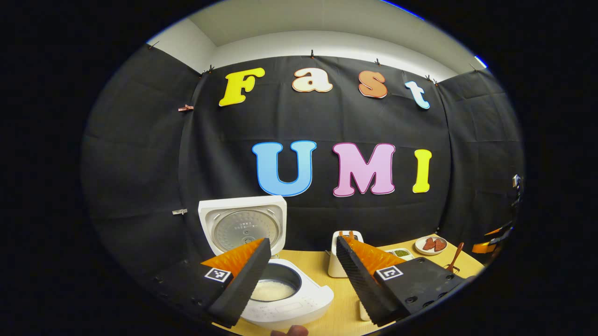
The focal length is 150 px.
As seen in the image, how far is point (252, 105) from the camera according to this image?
758 millimetres

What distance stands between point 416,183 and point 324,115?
72.0 cm

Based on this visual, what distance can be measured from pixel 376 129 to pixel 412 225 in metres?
0.736

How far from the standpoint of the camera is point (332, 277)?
0.440 metres

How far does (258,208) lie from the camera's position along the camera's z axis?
0.366 metres

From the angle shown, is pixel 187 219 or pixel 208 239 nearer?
pixel 208 239

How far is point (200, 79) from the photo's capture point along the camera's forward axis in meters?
0.759

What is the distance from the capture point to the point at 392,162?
0.718 m

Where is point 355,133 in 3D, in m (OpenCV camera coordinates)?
(0.294, -0.221, 0.735)

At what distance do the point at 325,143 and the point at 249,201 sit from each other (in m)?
0.530

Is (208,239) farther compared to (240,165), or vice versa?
(240,165)

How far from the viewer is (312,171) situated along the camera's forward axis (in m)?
0.741

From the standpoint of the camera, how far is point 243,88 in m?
0.762

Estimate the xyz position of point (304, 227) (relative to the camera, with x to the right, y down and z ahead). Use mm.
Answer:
(25, 342, 732)

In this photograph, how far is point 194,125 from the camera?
2.491 feet

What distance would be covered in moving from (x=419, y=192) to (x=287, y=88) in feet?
3.560

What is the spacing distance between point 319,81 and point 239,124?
1.823 ft

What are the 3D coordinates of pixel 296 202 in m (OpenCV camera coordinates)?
(-0.018, 0.187, 0.737)

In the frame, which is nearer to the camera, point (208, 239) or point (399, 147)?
point (208, 239)

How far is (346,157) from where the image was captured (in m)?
0.734

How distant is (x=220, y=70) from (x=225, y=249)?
1.275m
